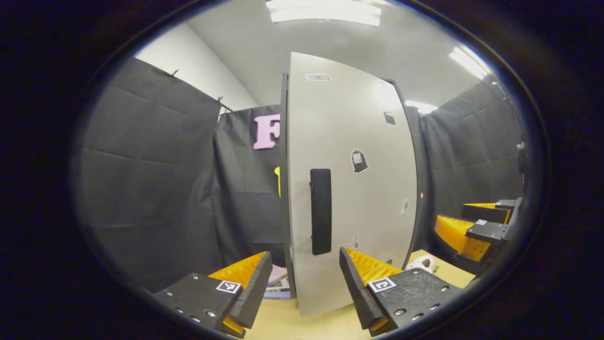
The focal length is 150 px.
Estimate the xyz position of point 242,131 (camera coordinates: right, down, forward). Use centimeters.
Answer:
(-49.5, -38.3, 115.3)

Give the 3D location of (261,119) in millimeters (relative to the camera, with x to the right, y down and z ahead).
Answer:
(-335, -506, 1165)

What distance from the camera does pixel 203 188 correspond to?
93.8 cm

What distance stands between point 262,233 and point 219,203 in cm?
41.2

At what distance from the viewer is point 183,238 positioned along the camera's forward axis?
2.172 feet

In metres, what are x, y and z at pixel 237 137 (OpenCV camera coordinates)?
(-0.535, -0.332, 1.143)

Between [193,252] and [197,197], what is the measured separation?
18.09 inches

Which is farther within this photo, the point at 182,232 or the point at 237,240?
the point at 237,240

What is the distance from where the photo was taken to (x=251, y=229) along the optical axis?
37.99 inches

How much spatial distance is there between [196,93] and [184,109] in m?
0.239

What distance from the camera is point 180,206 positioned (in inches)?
28.12

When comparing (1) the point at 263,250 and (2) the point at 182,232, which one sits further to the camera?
(1) the point at 263,250

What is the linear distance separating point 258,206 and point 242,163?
38.5 cm

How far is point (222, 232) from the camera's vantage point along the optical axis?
3.136ft

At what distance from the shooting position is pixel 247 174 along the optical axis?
3.482ft

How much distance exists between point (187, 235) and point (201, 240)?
0.412 ft

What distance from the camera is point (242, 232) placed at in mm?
959

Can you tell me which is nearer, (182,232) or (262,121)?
(182,232)

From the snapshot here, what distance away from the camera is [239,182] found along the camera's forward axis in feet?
3.426

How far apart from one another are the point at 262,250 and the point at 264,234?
0.469 feet

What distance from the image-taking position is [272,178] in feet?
3.453
